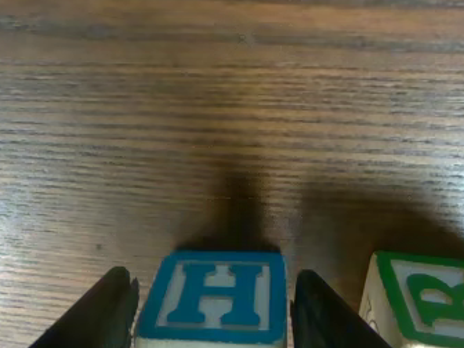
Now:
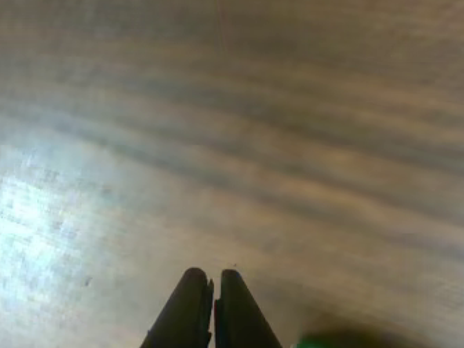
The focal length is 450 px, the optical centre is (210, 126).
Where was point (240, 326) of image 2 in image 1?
on the gripper
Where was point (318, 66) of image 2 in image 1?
out of view
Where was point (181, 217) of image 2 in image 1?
out of view
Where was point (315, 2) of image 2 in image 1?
out of view
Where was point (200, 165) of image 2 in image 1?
out of view
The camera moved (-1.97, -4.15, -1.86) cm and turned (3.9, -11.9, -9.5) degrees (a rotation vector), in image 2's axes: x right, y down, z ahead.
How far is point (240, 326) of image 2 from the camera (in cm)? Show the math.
In image 1: it moves with the camera, so can't triangulate
Estimated depth ≈ 6.7 cm
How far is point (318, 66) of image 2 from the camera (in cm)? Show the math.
In image 1: out of view, so can't triangulate
Estimated depth ≈ 11.1 cm
